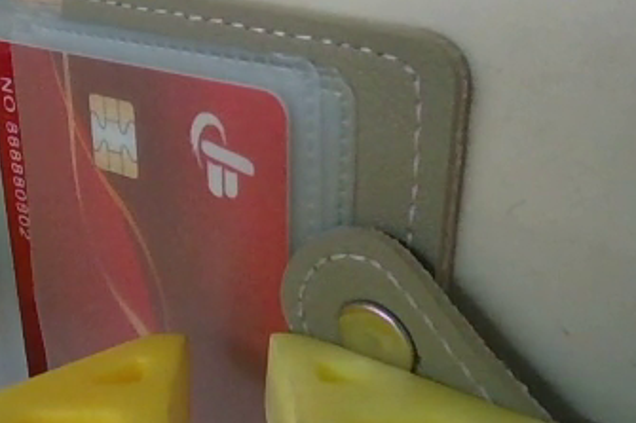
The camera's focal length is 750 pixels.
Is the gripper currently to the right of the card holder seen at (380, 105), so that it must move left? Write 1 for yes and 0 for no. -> 0
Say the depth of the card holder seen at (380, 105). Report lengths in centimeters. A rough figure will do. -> It's roughly 8 centimetres from the lens.
